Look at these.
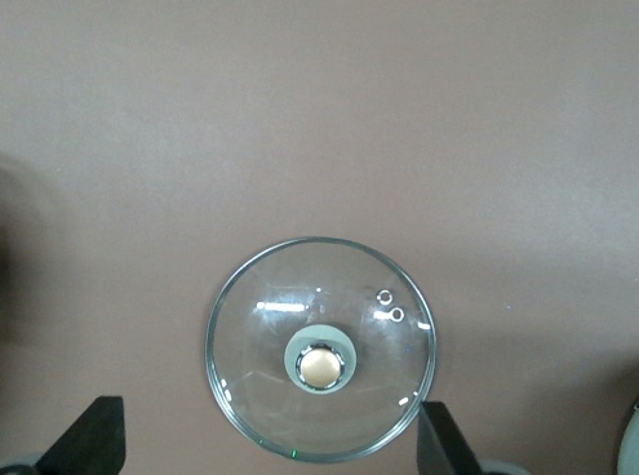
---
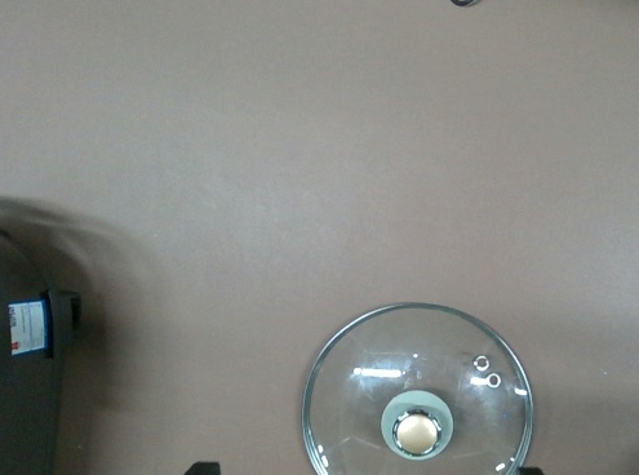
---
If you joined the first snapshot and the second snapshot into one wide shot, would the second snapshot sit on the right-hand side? no
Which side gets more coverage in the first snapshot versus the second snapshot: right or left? right
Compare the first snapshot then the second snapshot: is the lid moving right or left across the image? right
